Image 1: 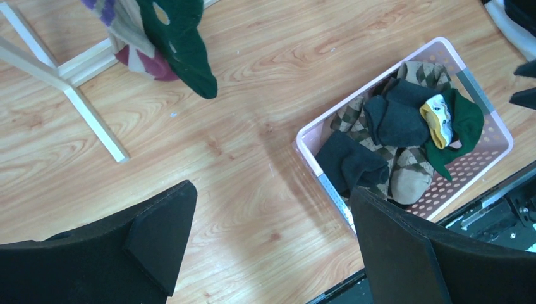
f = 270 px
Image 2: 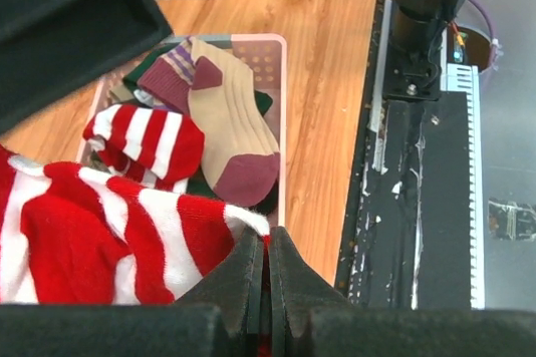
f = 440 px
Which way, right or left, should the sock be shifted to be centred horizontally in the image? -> Right.
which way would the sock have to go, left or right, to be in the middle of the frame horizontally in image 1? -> Left.
